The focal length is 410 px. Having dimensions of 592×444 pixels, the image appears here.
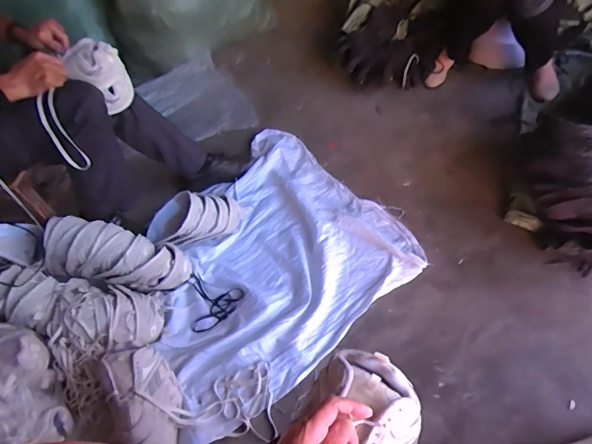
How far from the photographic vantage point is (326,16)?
1576mm

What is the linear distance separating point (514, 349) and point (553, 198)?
14.73 inches

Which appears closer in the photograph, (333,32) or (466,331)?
(466,331)

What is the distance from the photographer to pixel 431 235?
46.60 inches

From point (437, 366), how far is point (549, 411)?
0.243m

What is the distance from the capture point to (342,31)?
1.532 metres

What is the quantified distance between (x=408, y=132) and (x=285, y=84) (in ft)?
1.600

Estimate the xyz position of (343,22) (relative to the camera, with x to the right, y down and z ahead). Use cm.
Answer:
(18.5, -77.8, 159.5)

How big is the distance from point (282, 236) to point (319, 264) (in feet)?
0.520

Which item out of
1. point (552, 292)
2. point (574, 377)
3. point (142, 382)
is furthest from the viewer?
point (552, 292)

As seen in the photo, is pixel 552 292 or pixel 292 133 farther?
pixel 292 133

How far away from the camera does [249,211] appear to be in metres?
1.267

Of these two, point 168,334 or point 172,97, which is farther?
point 172,97

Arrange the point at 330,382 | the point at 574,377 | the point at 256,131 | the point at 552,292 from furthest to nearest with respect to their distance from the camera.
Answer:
the point at 256,131, the point at 552,292, the point at 574,377, the point at 330,382

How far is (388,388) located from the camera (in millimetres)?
488

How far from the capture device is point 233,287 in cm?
110.7

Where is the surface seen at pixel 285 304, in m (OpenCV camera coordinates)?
(-0.028, 0.215, 1.069)

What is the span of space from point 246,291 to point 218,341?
0.151 metres

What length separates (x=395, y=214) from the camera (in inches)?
48.67

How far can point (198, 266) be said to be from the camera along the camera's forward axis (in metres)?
1.149

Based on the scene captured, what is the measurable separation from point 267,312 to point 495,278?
61.0 cm

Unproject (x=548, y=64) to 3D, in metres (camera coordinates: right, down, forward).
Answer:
(0.882, -0.550, 1.433)

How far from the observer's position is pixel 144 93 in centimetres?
148.4
